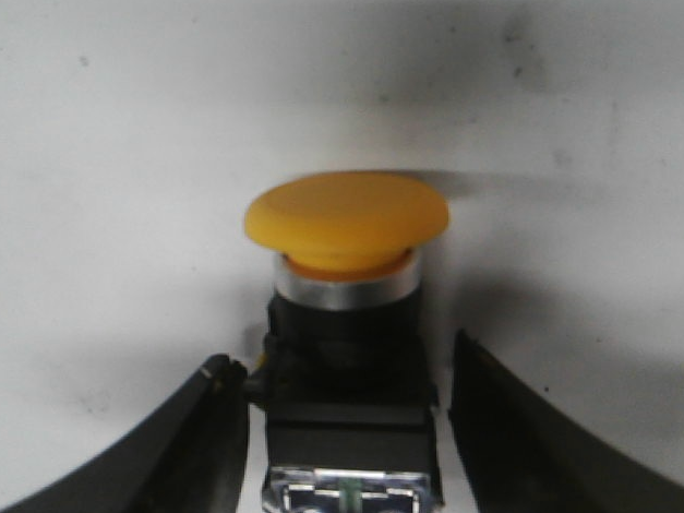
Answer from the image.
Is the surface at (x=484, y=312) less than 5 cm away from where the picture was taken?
No.
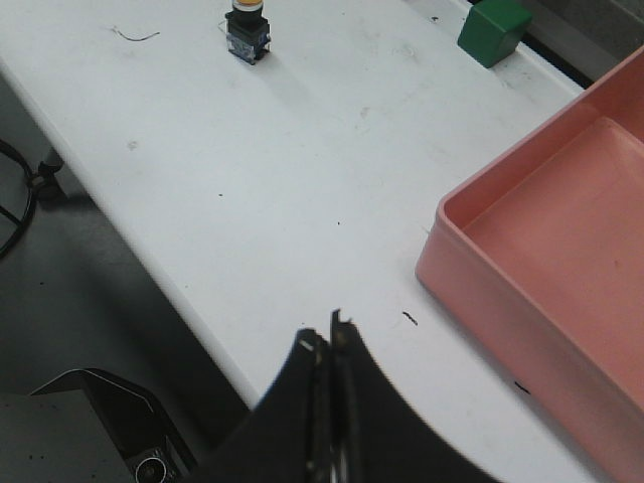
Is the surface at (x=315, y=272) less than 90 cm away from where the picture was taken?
Yes.
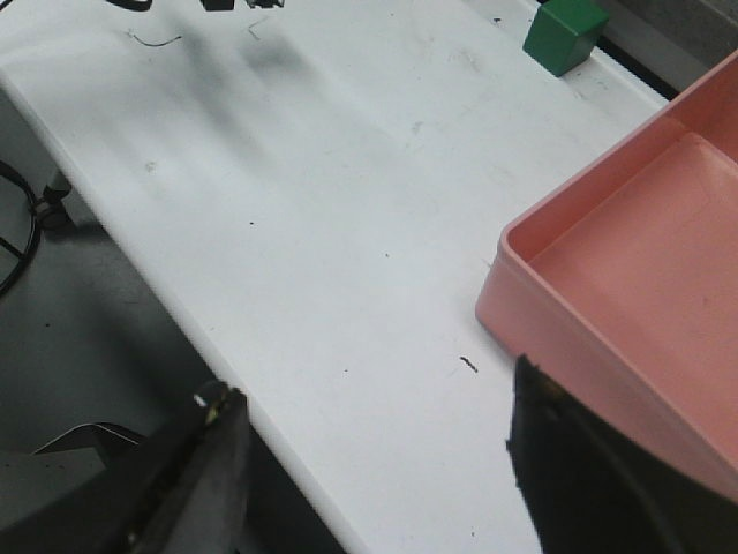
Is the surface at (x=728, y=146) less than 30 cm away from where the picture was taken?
No.
